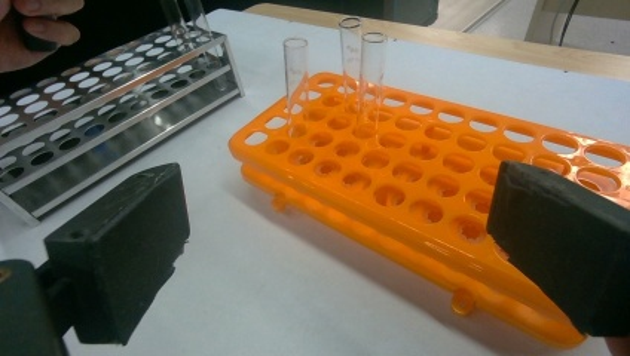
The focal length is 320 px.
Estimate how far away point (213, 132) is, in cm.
34.0
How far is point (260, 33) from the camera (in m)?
0.521
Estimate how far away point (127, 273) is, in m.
0.065
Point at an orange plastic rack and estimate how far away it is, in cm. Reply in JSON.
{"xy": [397, 187], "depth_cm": 18.9}
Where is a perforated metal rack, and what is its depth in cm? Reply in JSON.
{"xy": [91, 140], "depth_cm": 28.4}
